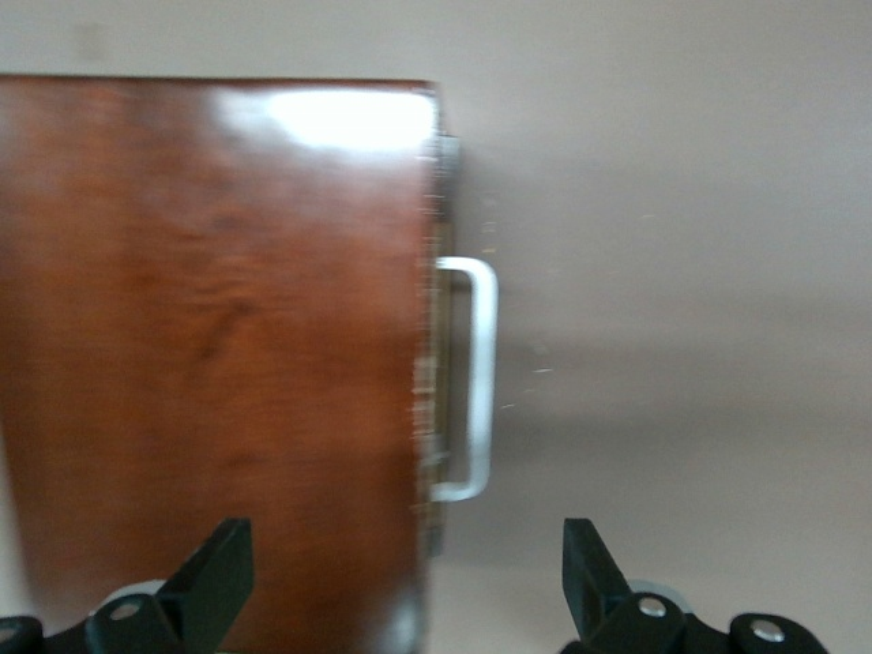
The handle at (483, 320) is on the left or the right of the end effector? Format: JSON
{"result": "right"}
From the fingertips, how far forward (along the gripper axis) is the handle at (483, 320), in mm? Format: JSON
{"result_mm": 184}
